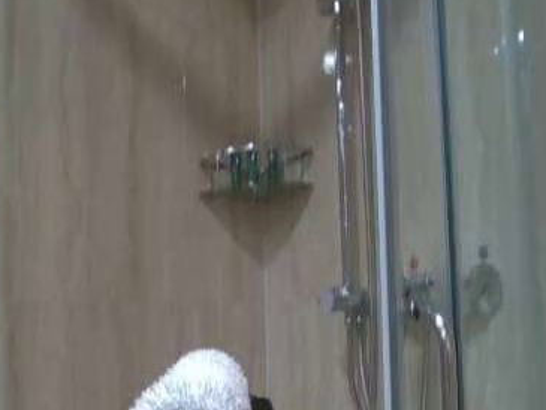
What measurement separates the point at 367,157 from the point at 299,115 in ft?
1.01

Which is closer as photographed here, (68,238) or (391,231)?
(391,231)

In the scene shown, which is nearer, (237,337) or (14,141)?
(14,141)

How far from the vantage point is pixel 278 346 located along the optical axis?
1385 millimetres

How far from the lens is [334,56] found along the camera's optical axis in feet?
4.27

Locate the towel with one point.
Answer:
(193, 401)

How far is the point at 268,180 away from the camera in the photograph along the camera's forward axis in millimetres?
1381

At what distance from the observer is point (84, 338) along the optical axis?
3.673ft

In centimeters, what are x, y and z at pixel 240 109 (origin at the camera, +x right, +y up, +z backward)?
(-10.5, 21.4, -149.4)

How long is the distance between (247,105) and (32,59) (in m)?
0.63

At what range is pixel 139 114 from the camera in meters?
1.29

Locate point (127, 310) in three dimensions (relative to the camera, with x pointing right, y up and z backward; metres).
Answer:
(-0.371, -0.201, -1.199)

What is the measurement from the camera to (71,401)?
1081 mm

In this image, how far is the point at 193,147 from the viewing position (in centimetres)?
138.0

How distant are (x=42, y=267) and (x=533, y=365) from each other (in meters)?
1.00

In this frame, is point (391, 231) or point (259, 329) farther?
point (259, 329)

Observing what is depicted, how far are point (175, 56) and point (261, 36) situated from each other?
30.4 centimetres

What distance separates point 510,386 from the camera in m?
0.91
